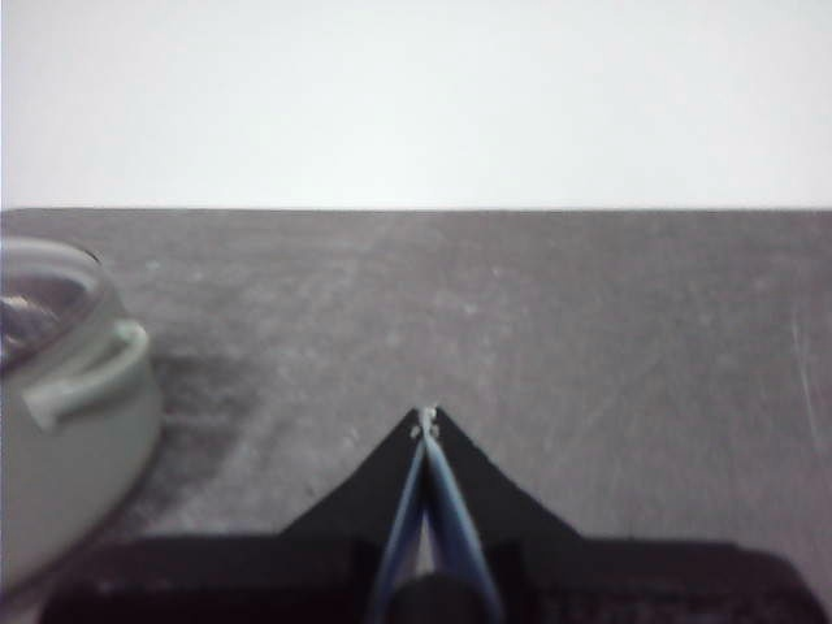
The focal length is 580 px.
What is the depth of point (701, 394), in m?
0.430
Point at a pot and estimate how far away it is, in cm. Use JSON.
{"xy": [65, 429], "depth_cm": 30.5}
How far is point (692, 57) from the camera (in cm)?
66.5
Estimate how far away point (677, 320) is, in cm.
51.8
